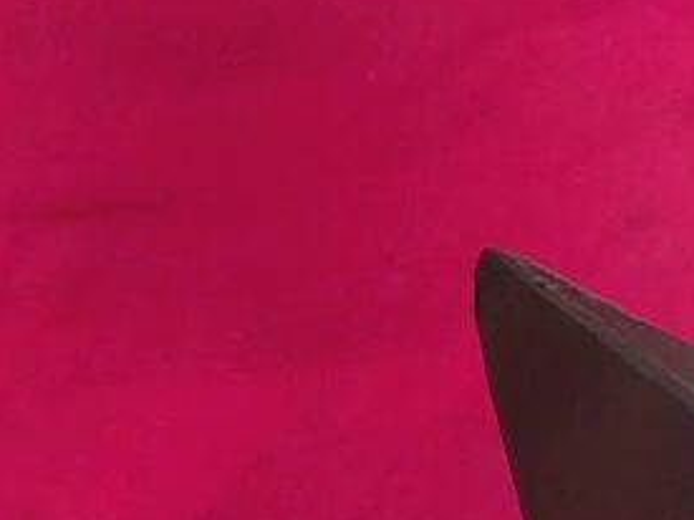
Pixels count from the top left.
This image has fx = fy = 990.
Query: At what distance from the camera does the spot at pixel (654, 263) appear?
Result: 293 mm.
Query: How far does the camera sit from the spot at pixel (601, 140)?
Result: 284 mm.
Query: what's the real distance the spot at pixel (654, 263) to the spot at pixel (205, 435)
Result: 141 mm.
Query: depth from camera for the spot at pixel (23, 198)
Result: 279 mm.
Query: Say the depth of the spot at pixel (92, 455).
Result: 300 mm.
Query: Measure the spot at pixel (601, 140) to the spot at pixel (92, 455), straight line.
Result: 178 mm.
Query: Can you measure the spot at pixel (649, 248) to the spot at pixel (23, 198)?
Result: 182 mm.
